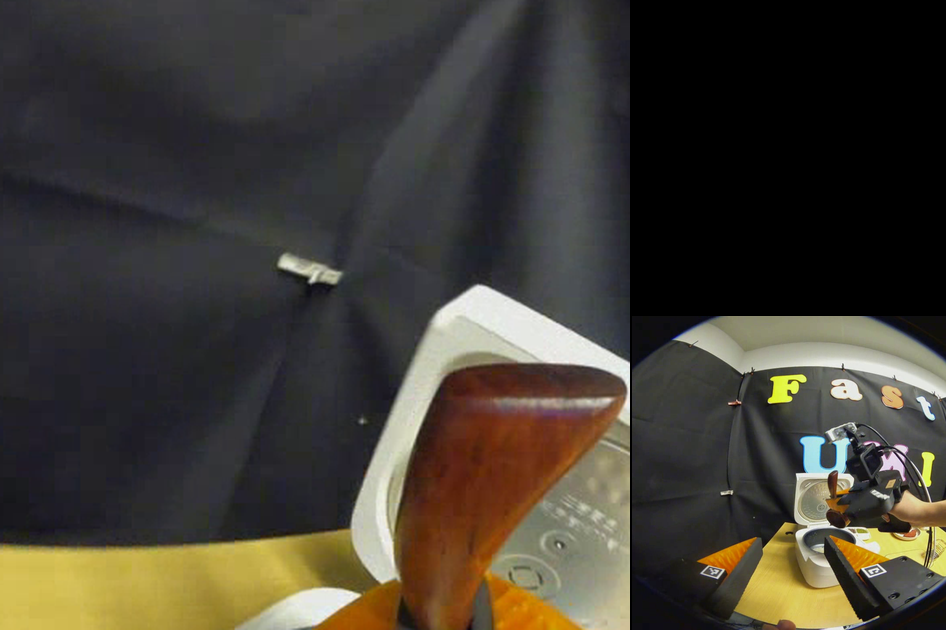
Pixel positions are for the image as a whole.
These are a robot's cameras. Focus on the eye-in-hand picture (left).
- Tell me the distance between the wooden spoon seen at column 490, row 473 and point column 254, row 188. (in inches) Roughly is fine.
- ~32in.
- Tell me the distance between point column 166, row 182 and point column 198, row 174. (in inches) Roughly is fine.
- ~2in.
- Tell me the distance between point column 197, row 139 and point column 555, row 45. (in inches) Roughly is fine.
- ~24in.
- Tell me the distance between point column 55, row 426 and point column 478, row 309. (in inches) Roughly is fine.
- ~32in.
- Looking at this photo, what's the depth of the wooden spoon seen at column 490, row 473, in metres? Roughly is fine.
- ~0.09m.
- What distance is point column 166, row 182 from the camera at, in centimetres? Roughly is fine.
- ~77cm.
